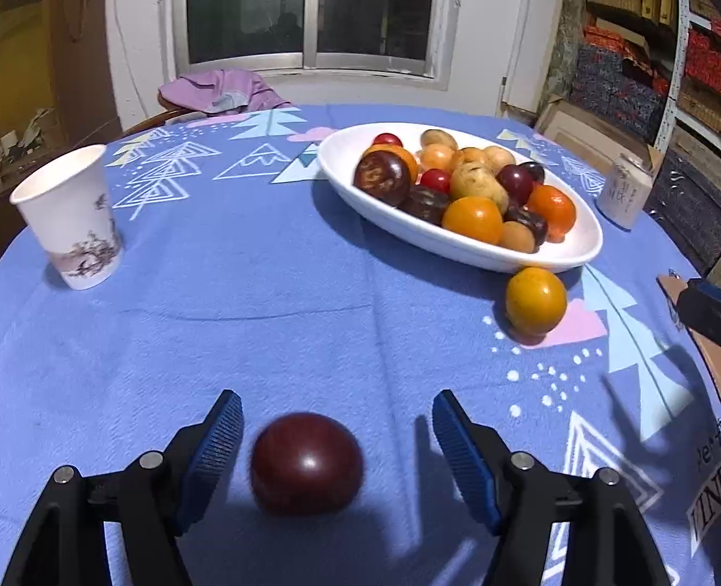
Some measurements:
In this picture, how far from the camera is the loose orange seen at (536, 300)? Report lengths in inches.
~6.0 inches
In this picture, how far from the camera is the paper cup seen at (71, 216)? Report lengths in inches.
~5.1 inches
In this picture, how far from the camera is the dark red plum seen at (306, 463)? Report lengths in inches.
~3.3 inches
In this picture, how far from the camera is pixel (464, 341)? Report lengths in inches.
~6.5 inches
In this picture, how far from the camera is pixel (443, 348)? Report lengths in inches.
~6.4 inches
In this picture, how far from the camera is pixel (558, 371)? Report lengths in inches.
~6.2 inches
